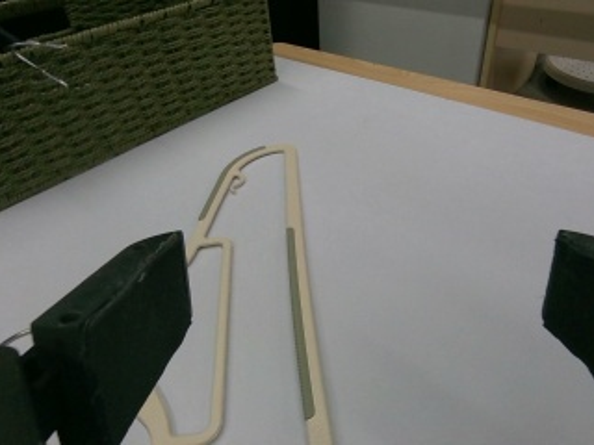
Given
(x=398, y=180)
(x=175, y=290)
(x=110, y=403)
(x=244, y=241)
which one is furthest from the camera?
(x=398, y=180)

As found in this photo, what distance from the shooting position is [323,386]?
0.725 ft

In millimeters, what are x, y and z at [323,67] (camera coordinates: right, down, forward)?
(41, -232, 601)

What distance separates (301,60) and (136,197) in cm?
37.5

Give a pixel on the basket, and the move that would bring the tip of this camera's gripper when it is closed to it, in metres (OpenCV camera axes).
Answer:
[125,95], offset (-0.192, -0.136, 0.314)

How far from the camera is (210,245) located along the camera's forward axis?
318 millimetres

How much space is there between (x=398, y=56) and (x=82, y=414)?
1.73m

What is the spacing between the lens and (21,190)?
1.302ft

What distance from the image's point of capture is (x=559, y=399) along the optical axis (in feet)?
0.64

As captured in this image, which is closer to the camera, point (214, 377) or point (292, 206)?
point (214, 377)

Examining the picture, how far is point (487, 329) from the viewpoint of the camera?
0.23 meters

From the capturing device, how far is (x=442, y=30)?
55.46 inches

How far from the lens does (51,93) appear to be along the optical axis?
1.254 feet

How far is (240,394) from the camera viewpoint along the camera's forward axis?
0.737ft

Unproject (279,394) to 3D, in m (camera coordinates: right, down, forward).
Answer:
(-0.009, 0.094, 0.221)

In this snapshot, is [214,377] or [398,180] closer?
[214,377]

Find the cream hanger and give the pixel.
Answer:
[296,269]

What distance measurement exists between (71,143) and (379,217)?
0.31 metres

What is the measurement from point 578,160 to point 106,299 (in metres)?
0.40
